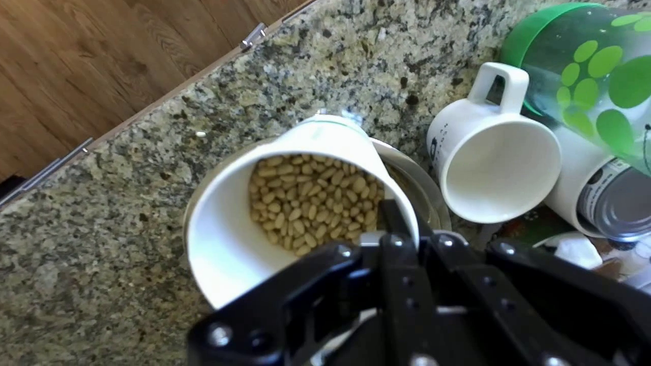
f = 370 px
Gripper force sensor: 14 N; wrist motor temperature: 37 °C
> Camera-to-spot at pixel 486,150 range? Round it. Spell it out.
Thirty-six centimetres.
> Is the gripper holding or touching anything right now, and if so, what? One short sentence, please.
The gripper appears to be holding a white container with beige, bean-like pieces visible inside it.
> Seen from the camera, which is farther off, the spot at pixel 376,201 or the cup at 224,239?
The spot at pixel 376,201.
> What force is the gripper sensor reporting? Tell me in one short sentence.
The gripper force sensor reads 14 N.
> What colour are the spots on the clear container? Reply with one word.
Green
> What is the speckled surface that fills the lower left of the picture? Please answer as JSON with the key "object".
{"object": "granite countertop"}
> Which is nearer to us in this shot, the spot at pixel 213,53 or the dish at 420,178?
The dish at 420,178.
